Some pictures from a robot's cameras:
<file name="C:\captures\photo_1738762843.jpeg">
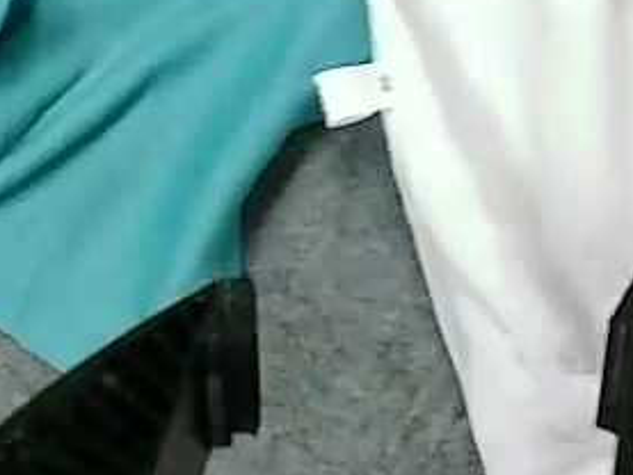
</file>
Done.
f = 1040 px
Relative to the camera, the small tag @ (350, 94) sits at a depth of 25.7 cm.
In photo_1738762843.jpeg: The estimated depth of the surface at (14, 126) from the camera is 26.7 cm.
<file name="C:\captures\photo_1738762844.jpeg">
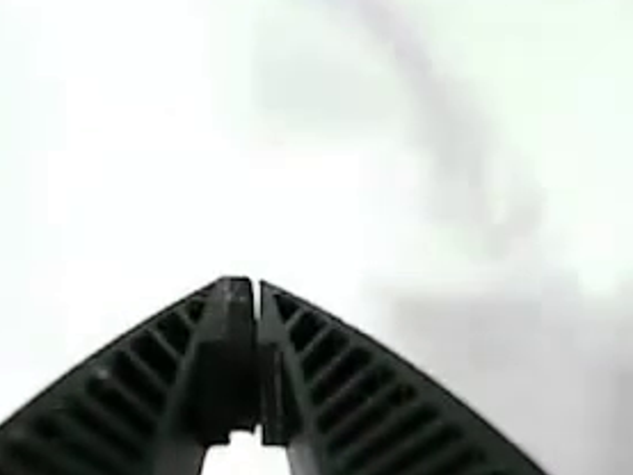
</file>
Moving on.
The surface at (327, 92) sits 17.0 cm from the camera.
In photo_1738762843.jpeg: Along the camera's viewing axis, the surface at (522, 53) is 25.5 cm out.
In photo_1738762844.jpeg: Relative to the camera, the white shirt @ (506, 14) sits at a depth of 16.6 cm.
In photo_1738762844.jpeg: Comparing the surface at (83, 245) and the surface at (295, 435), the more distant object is the surface at (83, 245).
